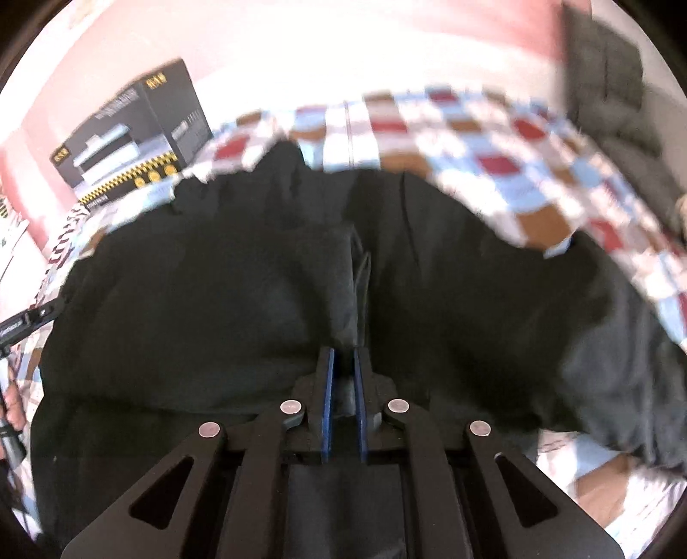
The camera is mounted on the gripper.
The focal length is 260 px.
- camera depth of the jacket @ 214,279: 0.167 m.
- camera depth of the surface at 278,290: 0.155 m.
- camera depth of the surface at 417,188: 0.224 m.
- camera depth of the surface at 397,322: 0.164 m.
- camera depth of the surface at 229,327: 0.148 m.
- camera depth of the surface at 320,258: 0.160 m.
